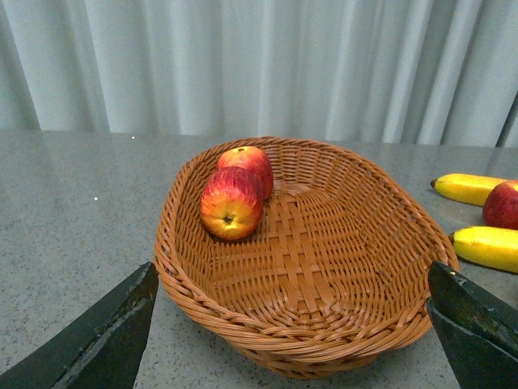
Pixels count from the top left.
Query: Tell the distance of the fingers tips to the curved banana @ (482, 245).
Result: Approximately 31.4 centimeters.
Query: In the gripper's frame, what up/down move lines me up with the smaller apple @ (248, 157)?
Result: 7.6 centimeters down.
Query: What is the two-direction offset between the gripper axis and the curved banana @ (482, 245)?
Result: 21.9 centimeters to the right / 13.4 centimeters down.
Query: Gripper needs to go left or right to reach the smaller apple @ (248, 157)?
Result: Left.
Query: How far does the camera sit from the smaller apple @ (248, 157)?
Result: Approximately 37.4 centimeters.
